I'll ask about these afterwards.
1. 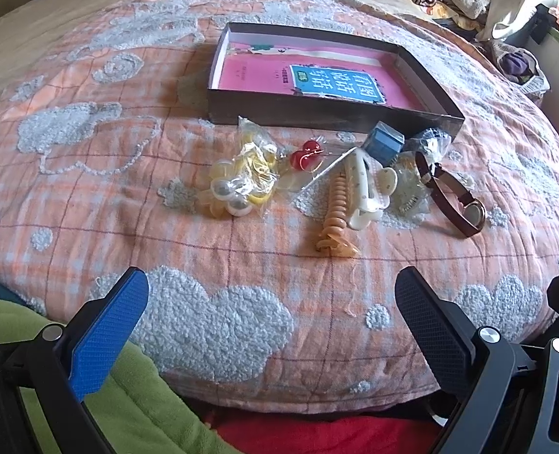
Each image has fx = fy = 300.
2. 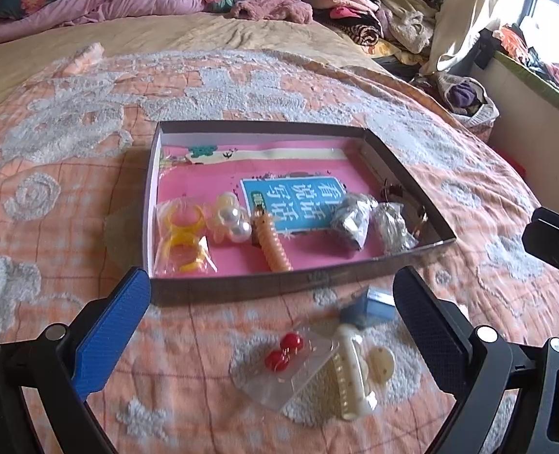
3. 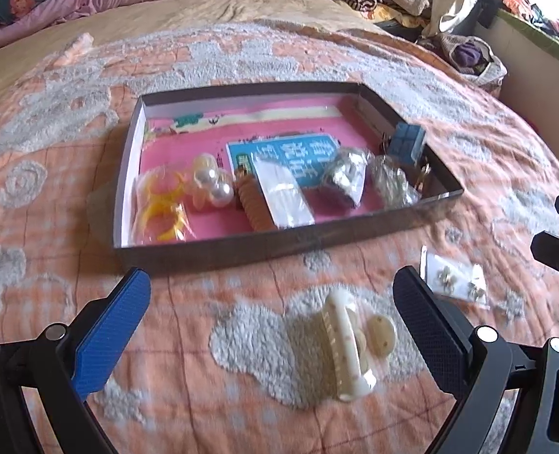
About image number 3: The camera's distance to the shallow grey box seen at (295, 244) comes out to 220 millimeters.
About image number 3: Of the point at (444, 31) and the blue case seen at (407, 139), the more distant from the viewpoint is the point at (444, 31).
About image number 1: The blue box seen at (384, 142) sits 260 millimeters from the camera.
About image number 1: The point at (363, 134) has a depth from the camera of 310 millimeters.
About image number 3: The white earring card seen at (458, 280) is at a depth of 220 millimeters.
